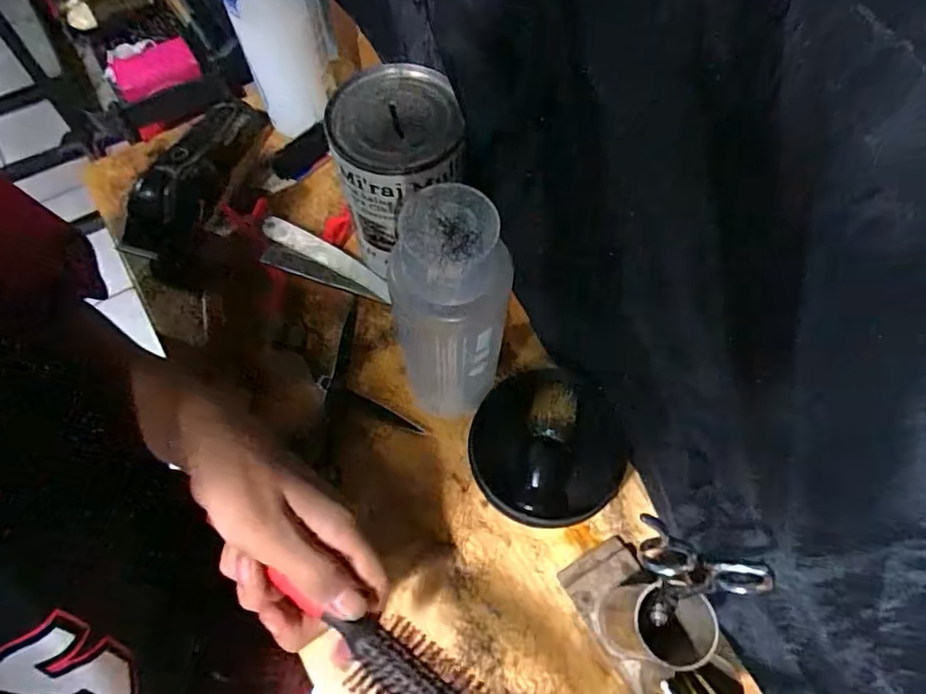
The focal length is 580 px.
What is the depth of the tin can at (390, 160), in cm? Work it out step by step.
Edge pixels: (385, 63), (385, 276)
True size ≈ 14.7 cm
Size in pixels = 276 − 63 = 213 px
Depth = focal length × true size ÷ size in pixels = 580 × 14.7 ÷ 213 = 40.0 cm
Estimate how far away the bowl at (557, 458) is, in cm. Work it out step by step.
Edge pixels: (467, 447), (628, 447)
True size ≈ 10.7 cm
Size in pixels = 628 − 467 = 161 px
Depth = focal length × true size ÷ size in pixels = 580 × 10.7 ÷ 161 = 38.5 cm
